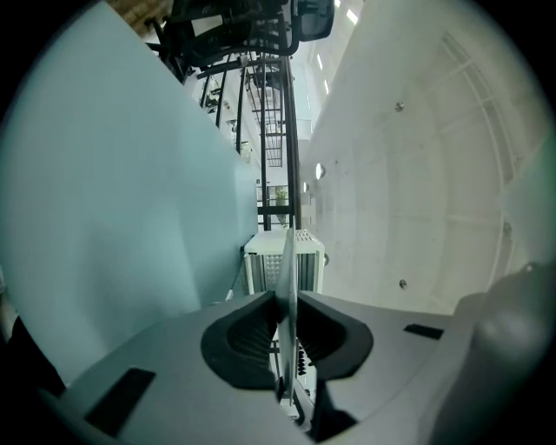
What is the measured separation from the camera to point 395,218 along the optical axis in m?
2.420

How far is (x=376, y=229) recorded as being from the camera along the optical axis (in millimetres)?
3023

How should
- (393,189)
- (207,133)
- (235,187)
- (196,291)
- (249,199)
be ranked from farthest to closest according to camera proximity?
(393,189), (249,199), (235,187), (207,133), (196,291)

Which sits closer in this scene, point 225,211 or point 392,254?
point 225,211

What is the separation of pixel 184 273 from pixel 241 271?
0.850 ft

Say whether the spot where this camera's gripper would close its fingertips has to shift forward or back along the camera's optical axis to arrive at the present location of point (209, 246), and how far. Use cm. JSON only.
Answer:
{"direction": "forward", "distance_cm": 12.5}

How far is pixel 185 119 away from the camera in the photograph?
14.1cm

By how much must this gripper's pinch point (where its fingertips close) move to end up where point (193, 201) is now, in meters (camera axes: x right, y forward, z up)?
(-0.148, 0.077, 0.094)

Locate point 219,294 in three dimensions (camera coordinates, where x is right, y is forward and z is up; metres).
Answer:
(-0.133, 0.253, -0.149)

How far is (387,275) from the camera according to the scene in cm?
261.9

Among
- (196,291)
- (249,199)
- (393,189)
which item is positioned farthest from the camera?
(393,189)

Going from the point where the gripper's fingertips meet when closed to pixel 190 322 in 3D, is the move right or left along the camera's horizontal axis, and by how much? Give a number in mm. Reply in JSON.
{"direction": "left", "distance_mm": 57}

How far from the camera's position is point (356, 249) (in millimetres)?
3832

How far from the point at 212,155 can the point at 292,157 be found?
2.184ft

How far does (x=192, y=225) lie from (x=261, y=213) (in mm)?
673

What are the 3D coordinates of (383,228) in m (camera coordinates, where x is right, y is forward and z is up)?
(2.590, 2.798, -0.049)

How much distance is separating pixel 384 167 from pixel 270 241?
3.562 m

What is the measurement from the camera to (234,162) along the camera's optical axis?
0.371 meters

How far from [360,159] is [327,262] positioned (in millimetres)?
3372

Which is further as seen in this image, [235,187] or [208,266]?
[235,187]

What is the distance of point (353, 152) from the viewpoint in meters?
3.360

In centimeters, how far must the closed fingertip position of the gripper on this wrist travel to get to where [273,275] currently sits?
58.0

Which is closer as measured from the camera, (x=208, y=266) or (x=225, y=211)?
(x=208, y=266)

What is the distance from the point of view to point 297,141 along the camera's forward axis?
2.603ft

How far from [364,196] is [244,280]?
13.203 ft

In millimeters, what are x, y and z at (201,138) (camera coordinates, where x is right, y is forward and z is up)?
(-144, 192, 160)

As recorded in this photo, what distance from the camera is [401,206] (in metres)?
2.226
